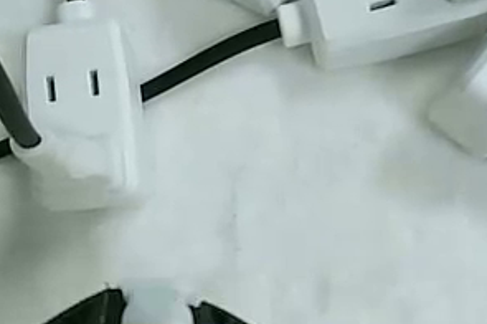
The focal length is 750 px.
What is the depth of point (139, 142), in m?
0.204
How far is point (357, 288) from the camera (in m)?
0.203
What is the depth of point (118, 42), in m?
0.199
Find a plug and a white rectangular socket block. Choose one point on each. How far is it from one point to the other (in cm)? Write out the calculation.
Plug: at (85, 104), depth ≈ 19.6 cm
White rectangular socket block: at (375, 5), depth ≈ 19.6 cm
Gap across the image ≈ 8.0 cm
Depth gap = 19.6 - 19.6 = 0.0 cm
Total distance = √(gap across the image² + depth gap²) = √(8.0² + 0.0²) = 8.0 cm
